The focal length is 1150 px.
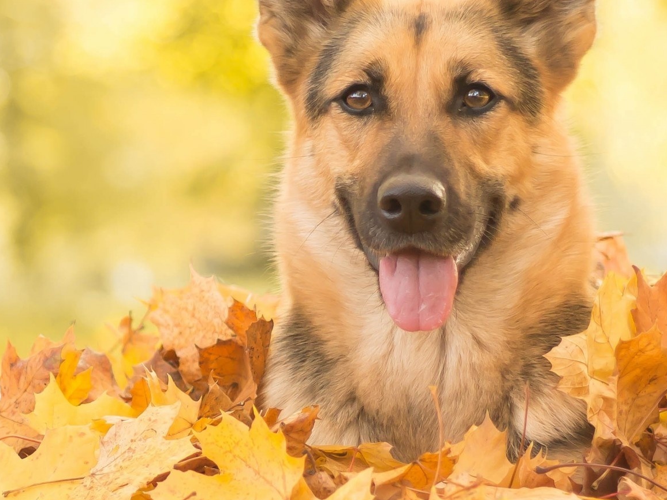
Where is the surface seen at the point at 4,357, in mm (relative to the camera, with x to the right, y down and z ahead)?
(-912, 305, 3147)

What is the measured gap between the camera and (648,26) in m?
19.0

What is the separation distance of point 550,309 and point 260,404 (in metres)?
0.83

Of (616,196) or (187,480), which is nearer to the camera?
(187,480)

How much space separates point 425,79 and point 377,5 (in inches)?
14.5

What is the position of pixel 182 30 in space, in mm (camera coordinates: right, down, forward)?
(-1873, -2754, 14246)

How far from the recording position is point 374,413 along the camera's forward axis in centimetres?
314

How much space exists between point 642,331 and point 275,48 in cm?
163

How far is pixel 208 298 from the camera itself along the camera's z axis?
330 centimetres

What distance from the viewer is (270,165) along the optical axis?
4.50 m

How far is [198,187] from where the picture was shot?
27688 mm

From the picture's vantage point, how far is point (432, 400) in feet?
10.4

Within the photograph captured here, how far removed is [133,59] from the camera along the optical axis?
84.4 feet

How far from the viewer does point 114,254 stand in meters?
31.7

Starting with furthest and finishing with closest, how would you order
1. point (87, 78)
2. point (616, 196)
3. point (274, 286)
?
point (616, 196) → point (87, 78) → point (274, 286)

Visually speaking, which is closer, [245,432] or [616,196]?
[245,432]

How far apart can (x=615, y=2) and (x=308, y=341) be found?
39.2 ft

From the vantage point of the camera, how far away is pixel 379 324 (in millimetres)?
3249

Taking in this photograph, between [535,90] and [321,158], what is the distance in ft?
2.27

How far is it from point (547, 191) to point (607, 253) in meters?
0.40

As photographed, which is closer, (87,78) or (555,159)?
(555,159)

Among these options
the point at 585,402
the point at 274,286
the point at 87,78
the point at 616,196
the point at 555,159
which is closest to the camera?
the point at 585,402

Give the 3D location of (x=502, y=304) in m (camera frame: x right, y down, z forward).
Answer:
(0.45, 0.14, 3.27)
